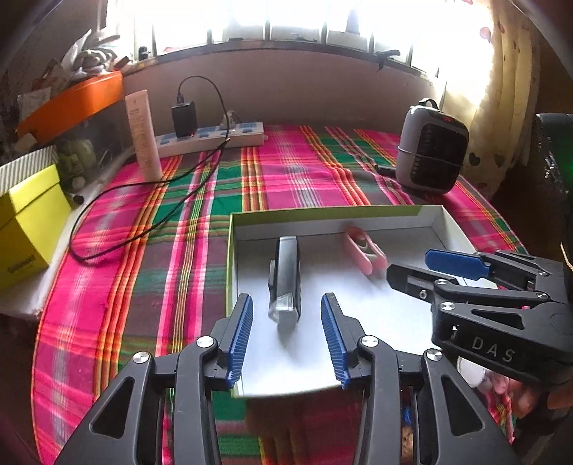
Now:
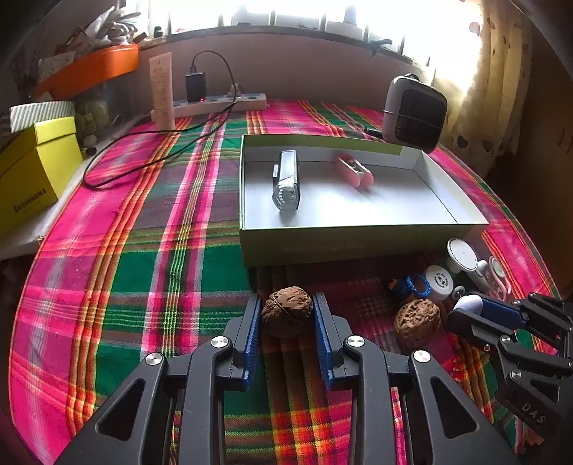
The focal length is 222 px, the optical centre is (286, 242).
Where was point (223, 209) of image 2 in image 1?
[215, 319]
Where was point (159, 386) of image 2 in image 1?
on the gripper
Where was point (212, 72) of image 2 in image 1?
[201, 99]
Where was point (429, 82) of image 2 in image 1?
[439, 96]
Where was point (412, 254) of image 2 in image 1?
hidden
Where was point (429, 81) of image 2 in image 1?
[438, 94]
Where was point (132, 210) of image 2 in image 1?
[120, 306]
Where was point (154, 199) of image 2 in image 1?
[141, 295]
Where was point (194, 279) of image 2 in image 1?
hidden
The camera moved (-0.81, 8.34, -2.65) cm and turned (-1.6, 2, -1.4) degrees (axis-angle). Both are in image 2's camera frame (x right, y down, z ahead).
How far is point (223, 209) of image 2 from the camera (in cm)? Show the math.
In image 1: (215, 319)
Lens distortion: too large to triangulate
Depth ≈ 18.6 cm
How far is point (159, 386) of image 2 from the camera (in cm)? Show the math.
In image 1: it moves with the camera, so can't triangulate
Depth ≈ 5.3 cm
